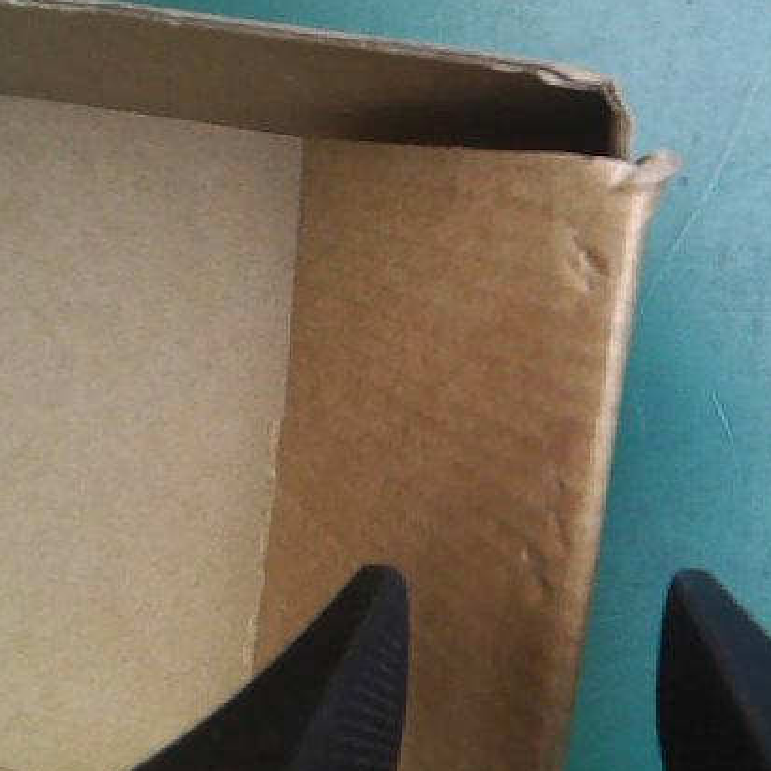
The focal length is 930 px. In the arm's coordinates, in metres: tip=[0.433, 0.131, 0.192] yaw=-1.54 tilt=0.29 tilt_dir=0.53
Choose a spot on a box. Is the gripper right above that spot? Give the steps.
Box: at (281, 292)
Spot straight below the gripper: (533, 634)
Offset right in the image: about -0.075 m
Offset up in the image: about 0.043 m
Image right, in the arm's axes = (cos(yaw), sin(yaw)) = (cos(-1.54), sin(-1.54)) = (0.031, -1.000)
Image up, in the arm's axes = (-sin(yaw), cos(yaw)) = (1.000, 0.031)
Move = offset right * image right + offset up * image up = -0.075 * (0.031, -1.000) + 0.043 * (1.000, 0.031) = (0.041, 0.076) m
New position = tip + move = (0.433, 0.131) + (0.041, 0.076) = (0.474, 0.207) m
Distance to move = sqrt(0.041^2 + 0.076^2) = 0.086 m
Lined up (within 0.02 m)? 0.086 >= 0.02, so no
